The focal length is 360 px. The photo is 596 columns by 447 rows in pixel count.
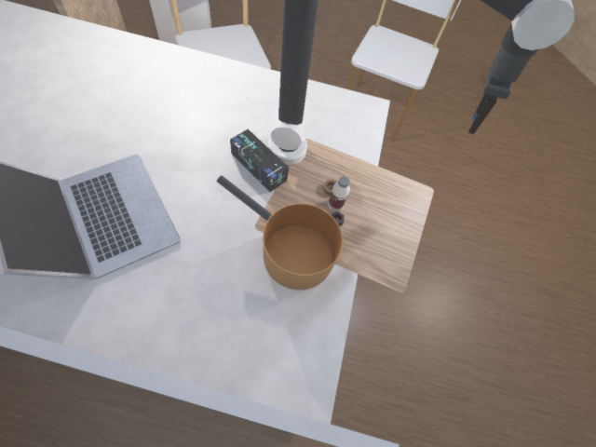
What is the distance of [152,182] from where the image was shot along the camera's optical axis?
3.427ft

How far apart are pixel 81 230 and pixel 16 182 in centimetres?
18.0

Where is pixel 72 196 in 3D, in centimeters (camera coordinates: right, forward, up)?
(-62.7, 99.5, 7.6)

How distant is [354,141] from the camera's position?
3.987 feet

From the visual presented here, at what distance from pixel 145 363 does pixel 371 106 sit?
1082mm

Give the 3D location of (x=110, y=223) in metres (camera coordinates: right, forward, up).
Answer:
(-0.506, 0.965, -0.001)

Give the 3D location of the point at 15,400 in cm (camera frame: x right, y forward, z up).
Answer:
(-116.5, 147.7, -73.1)

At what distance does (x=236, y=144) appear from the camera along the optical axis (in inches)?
42.02

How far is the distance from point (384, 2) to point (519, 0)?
1694 millimetres

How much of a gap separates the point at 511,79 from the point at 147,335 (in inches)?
39.49

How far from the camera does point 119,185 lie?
1.026 meters

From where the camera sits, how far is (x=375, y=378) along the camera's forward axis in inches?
65.31

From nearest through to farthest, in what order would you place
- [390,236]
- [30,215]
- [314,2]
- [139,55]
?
[314,2] < [30,215] < [390,236] < [139,55]

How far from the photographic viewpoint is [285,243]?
99.8 centimetres

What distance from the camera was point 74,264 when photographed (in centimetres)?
86.3

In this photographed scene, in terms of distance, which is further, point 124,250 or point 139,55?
point 139,55

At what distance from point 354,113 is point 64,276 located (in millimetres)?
1009

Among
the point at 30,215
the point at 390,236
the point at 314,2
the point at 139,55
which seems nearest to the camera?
the point at 314,2

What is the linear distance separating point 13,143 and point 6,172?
0.274 m

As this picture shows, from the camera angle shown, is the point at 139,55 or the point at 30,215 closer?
the point at 30,215

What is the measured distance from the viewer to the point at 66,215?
94.6cm

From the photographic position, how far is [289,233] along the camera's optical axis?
1.015 metres

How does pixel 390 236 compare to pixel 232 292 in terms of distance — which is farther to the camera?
pixel 390 236
